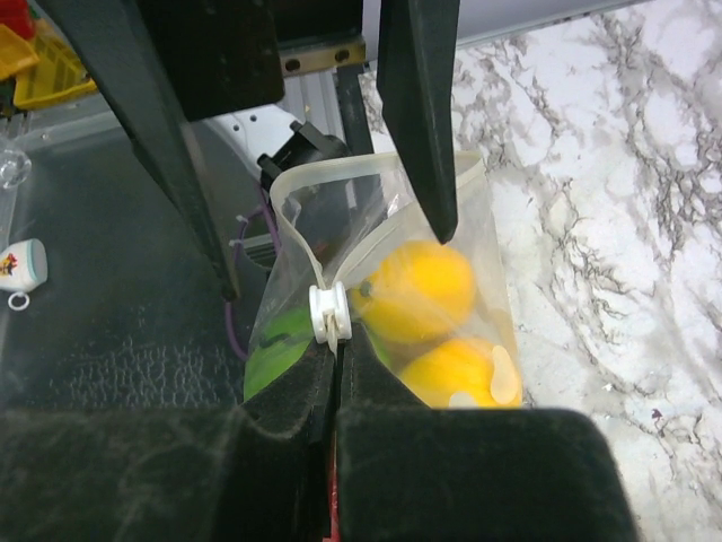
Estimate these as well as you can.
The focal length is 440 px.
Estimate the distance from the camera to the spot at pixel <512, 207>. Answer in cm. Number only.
51.8
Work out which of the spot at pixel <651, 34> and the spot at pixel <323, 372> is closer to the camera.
spot at pixel <323, 372>
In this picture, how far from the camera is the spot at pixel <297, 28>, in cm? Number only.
16.7
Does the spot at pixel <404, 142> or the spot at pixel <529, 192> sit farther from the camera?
spot at pixel <529, 192>
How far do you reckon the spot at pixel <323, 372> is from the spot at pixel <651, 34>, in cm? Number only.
70.6
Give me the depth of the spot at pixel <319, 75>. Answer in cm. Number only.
64.5
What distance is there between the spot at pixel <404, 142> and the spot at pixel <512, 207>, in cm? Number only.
39.9
